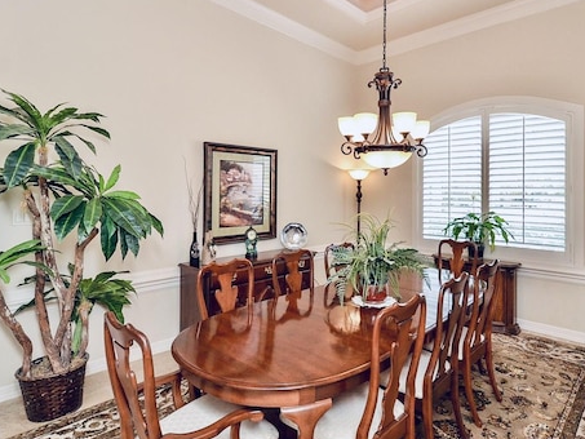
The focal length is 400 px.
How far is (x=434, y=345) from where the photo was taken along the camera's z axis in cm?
197

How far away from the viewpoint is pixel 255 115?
14.5ft

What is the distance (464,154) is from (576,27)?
1.63m

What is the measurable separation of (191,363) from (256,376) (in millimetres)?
318

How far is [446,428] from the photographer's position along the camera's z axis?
2436 millimetres

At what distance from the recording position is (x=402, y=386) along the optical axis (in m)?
2.17

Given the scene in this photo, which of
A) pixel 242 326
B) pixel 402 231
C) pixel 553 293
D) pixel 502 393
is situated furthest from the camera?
pixel 402 231

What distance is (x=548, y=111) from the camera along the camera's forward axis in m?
3.71

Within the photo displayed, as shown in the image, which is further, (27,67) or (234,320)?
(27,67)

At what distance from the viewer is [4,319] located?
2720 mm

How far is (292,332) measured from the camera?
2.16m

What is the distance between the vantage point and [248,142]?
4.37m

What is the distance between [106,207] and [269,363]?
4.95 ft

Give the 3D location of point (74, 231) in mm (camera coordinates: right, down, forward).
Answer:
(-1702, 88, 3378)

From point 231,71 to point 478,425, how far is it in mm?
3806

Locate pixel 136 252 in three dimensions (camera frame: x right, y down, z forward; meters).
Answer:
(-0.98, 0.20, 2.68)

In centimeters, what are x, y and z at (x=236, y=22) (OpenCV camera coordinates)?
(-57, -208, 419)

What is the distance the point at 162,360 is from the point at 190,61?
2.78 meters

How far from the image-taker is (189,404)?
6.56ft

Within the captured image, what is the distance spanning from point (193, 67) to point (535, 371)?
4097 millimetres

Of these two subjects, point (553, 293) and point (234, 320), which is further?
point (553, 293)

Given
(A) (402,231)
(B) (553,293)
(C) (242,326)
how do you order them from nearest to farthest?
(C) (242,326) → (B) (553,293) → (A) (402,231)

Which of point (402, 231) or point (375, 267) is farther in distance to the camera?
point (402, 231)
